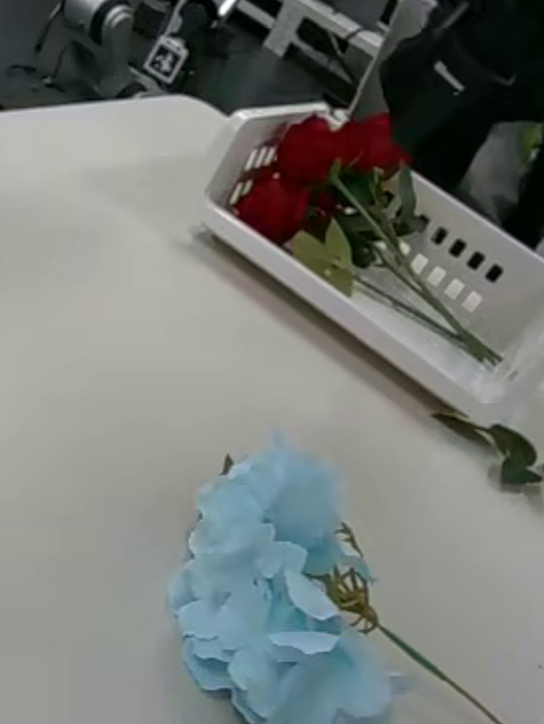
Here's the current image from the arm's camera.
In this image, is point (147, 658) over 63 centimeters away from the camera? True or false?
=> False
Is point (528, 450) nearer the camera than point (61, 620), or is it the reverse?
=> Point (61, 620)
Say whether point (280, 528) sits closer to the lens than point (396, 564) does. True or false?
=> True
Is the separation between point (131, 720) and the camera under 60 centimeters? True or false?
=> True
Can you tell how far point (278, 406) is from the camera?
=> 60.6 centimeters
